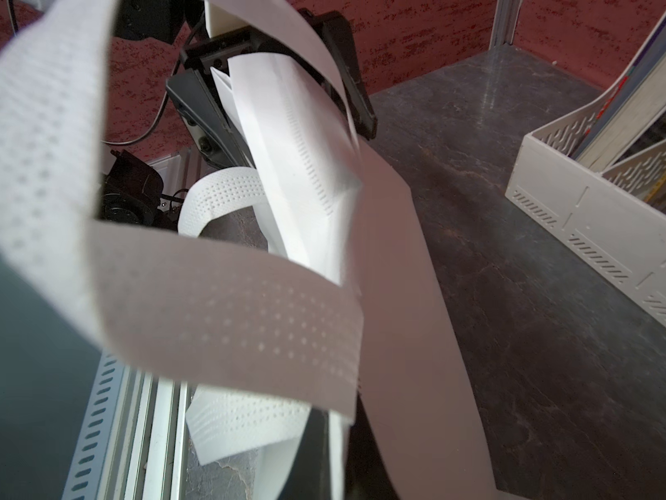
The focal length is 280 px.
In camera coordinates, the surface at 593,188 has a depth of 26.6 centimetres.
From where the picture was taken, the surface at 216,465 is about 28.0 centimetres away.
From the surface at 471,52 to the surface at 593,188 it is 55.5 centimetres.
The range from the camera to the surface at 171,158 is 63.5 centimetres.
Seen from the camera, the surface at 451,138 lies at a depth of 47.0 centimetres.
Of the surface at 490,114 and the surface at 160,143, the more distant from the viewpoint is the surface at 160,143.
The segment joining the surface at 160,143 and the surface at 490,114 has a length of 68.1 centimetres.
